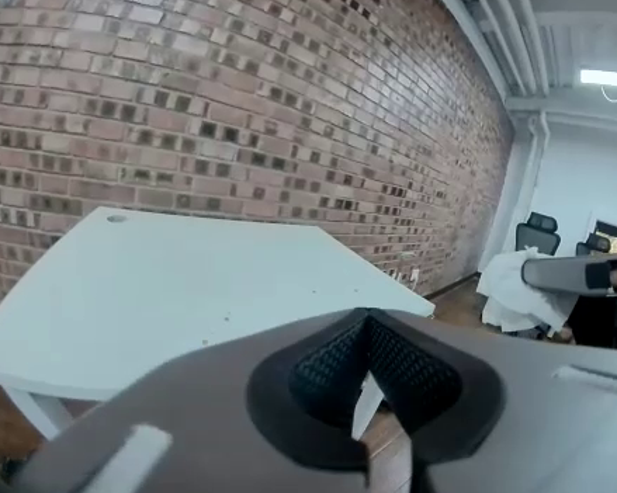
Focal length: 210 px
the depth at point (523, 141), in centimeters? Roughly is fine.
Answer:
181 centimeters
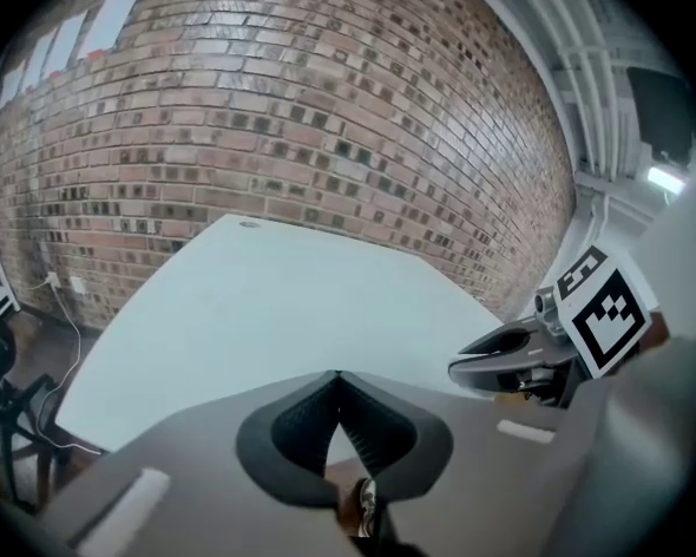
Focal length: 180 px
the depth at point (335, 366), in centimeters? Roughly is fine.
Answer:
16 centimeters
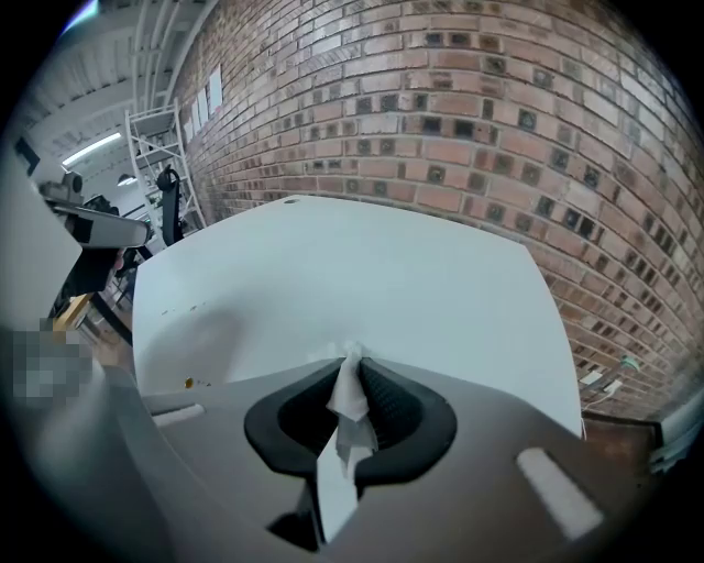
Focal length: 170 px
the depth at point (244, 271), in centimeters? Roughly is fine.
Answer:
22 centimeters
